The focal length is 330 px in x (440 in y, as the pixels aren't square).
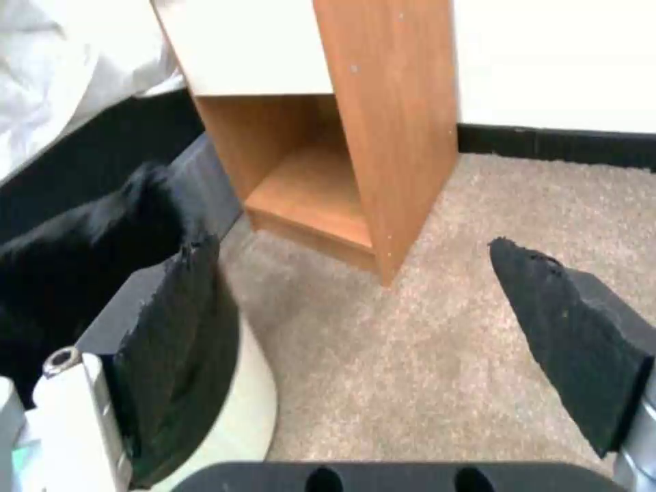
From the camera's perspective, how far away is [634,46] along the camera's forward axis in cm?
48.2

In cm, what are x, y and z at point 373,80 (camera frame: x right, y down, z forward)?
(6.4, -17.8, 47.3)

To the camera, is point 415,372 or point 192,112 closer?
point 415,372

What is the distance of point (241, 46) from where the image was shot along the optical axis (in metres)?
0.487

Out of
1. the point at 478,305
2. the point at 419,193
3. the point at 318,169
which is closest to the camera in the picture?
the point at 478,305

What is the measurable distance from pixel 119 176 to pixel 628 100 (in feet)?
3.002

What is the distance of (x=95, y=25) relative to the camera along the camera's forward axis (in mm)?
583

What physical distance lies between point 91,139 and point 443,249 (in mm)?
679

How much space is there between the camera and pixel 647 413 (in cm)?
6.9

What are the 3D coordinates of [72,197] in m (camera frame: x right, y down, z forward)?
(-0.481, -0.068, 0.617)

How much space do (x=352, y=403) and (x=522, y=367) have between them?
232 mm

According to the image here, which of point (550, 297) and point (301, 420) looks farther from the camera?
point (301, 420)

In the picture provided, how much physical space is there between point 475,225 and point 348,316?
0.856 ft

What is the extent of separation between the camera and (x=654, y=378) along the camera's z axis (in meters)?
0.069

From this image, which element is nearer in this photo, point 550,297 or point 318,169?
point 550,297

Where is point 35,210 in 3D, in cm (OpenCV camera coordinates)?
(-51.6, -4.7, 58.0)

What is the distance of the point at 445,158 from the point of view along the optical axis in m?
0.683

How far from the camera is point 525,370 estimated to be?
1.409 feet

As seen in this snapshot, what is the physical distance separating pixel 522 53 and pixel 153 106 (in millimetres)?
728

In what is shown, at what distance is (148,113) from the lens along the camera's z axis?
70.4 centimetres

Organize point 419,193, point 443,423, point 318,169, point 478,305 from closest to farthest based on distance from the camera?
1. point 443,423
2. point 478,305
3. point 419,193
4. point 318,169

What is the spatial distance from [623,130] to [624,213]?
111 mm

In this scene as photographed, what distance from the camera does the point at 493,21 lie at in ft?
1.892
